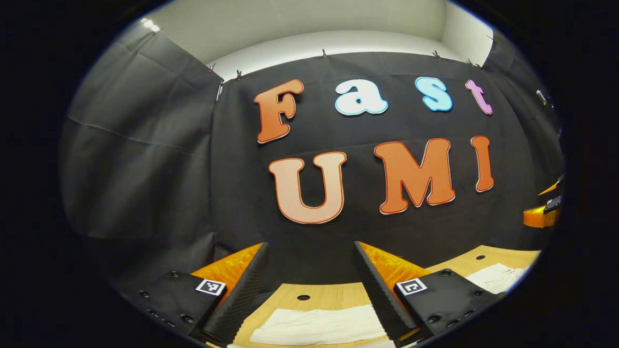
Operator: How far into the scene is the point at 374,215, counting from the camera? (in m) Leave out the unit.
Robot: 0.610
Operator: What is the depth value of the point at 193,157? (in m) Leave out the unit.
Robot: 0.682
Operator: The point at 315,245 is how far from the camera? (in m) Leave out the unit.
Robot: 0.640
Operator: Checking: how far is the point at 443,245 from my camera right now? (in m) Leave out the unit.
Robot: 0.541
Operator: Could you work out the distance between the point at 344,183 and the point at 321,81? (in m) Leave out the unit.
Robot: 0.549
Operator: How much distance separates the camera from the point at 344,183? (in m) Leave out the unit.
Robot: 0.636
